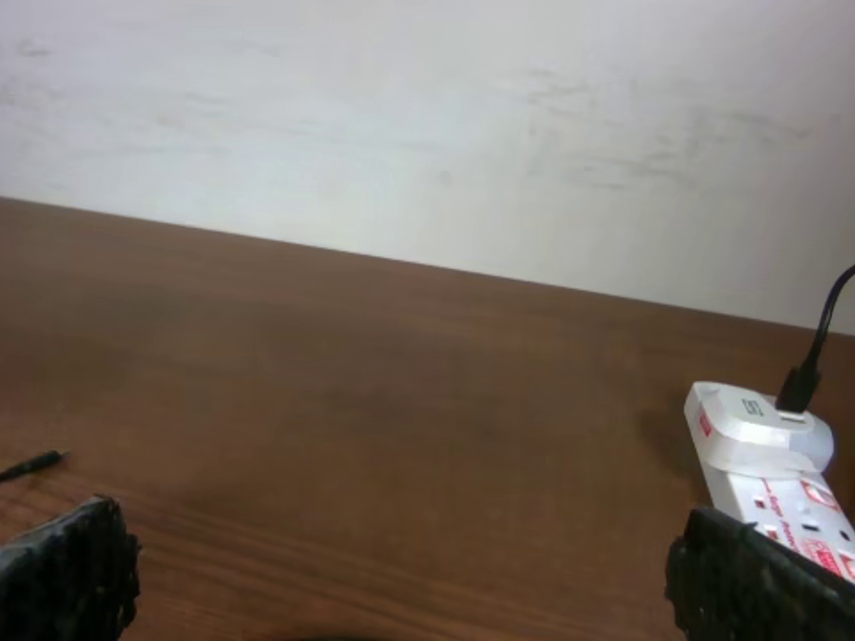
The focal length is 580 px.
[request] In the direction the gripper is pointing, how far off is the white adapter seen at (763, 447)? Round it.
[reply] 0.20 m.
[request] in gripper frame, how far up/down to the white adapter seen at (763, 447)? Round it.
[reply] Down: 0.13 m.
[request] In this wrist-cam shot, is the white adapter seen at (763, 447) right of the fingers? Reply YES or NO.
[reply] YES.
